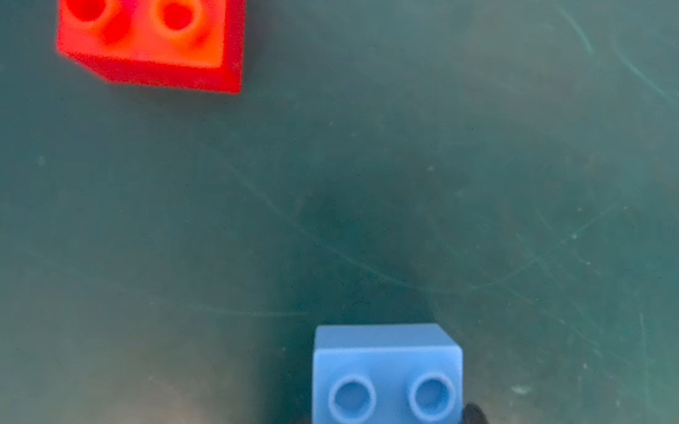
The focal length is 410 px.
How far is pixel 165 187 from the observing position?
0.107 m

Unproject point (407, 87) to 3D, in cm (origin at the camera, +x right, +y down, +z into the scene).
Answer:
(1.8, -3.1, 10.8)

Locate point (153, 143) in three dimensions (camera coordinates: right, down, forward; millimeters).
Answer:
(-45, -16, 107)

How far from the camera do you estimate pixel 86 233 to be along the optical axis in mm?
106

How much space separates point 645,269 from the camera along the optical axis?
11.0cm

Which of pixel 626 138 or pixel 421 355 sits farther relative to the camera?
pixel 626 138

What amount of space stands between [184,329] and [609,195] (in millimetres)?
117

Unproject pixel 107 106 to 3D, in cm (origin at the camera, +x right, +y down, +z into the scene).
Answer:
(-5.6, -2.4, 10.6)

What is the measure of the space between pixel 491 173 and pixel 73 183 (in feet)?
0.344

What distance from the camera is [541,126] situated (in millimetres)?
109

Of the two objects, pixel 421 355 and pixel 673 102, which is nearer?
pixel 421 355

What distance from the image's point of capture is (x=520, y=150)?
0.357ft

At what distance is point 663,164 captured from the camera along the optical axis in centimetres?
11.0

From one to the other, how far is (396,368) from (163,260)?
6.1 centimetres

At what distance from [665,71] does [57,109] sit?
162mm

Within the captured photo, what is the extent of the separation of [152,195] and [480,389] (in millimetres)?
96

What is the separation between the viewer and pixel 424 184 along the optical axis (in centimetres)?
10.8

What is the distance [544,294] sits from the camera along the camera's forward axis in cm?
10.9

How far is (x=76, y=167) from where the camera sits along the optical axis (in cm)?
10.6

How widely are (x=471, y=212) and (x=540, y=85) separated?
1.51 inches
